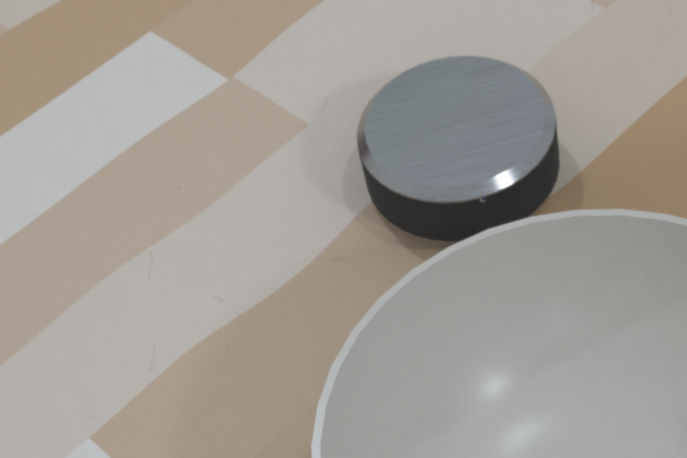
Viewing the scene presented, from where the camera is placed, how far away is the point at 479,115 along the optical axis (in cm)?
64.3

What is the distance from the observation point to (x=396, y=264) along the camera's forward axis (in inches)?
25.36

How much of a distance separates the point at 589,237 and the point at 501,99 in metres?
0.105

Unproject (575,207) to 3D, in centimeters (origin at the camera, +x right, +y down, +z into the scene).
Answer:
(9.9, -0.9, 64.8)

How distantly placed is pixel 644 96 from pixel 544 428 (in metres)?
0.183

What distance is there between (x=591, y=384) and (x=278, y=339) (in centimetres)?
13.3

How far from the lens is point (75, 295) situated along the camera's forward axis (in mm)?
664

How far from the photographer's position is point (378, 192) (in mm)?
643

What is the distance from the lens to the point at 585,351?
22.77 inches

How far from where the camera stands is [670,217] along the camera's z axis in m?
0.549

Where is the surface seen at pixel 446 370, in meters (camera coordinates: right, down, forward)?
(0.039, 0.053, 0.571)

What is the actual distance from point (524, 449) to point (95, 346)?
190 mm

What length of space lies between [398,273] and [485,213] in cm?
4.5

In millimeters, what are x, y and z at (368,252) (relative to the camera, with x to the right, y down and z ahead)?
(11, 10, 651)

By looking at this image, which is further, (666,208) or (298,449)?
(666,208)

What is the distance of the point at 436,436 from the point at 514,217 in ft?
0.377

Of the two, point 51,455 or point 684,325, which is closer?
point 684,325

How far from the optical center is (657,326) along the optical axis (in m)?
0.570

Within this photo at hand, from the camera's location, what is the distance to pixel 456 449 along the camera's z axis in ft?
1.859

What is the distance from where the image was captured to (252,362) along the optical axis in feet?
2.046
